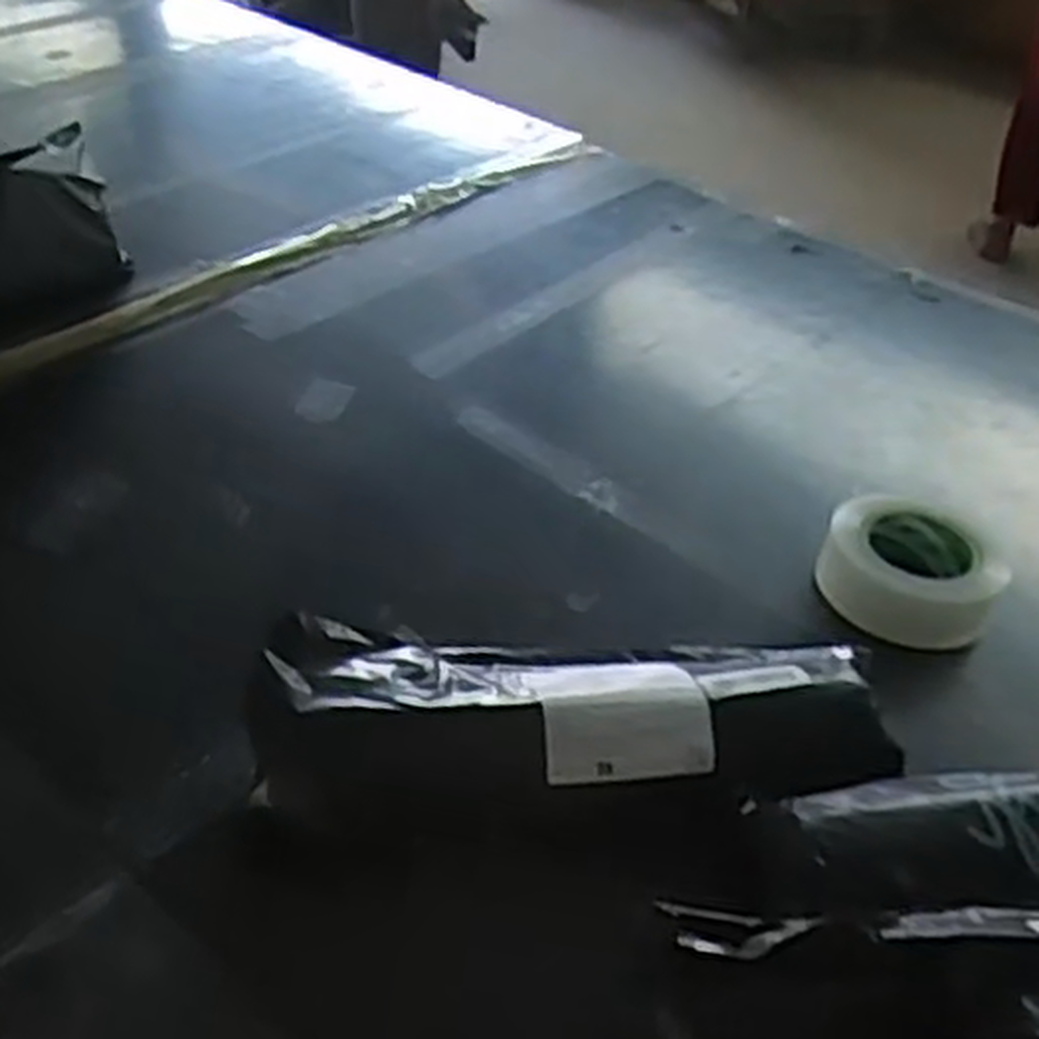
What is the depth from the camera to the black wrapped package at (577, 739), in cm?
74.4
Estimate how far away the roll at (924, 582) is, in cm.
89.9
